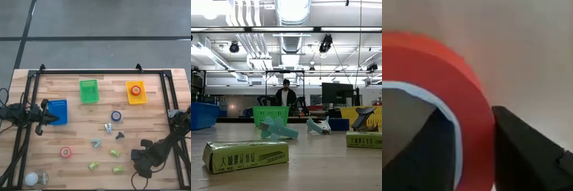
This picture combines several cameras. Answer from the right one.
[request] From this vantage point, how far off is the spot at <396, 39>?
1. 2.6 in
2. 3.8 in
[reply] 2
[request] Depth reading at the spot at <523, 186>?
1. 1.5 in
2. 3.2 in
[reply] 2
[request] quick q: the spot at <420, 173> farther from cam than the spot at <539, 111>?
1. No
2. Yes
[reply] 1
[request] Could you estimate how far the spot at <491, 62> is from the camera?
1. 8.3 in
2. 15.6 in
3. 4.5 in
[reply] 3
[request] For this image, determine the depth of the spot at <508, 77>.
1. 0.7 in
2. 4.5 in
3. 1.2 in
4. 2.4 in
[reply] 2
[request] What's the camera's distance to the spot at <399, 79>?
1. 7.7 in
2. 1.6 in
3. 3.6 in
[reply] 3
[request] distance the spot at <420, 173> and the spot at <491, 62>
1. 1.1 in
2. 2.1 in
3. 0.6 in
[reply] 2
